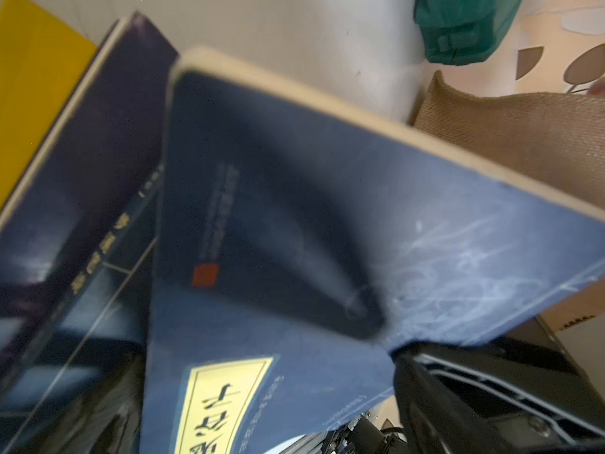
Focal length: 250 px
Query: Please say whether the yellow title label at (223, 385) lies to the right of the robot's hand. (Y/N)
Result: N
Query: What is the depth value of the yellow title label at (223, 385) (metres)? Number only.
Result: 0.098
